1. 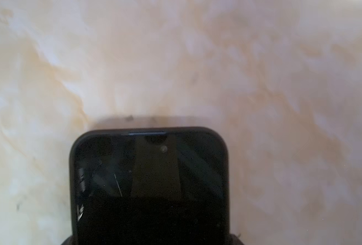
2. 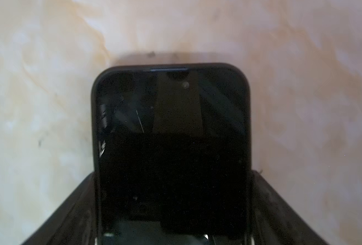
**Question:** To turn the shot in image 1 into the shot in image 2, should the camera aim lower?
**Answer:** Yes

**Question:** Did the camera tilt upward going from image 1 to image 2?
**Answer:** No

